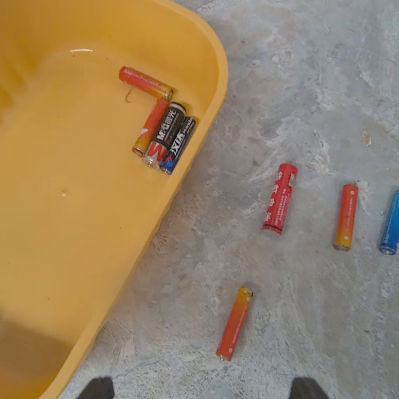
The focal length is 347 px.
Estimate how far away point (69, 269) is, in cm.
23.8
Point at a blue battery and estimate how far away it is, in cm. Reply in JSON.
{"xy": [393, 221], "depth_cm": 24.2}
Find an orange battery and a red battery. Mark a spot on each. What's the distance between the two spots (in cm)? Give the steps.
Orange battery: pixel (234, 323), depth ≈ 22.2 cm
Red battery: pixel (279, 198), depth ≈ 24.2 cm
Gap across the image ≈ 8.1 cm
Depth gap = 24.2 − 22.2 = 2.0 cm
Straight-line distance = √(gap across the image² + depth gap²) = √(8.1² + 2.0²) = 8.3 cm
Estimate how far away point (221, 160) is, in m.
0.264
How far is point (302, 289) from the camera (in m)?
0.237
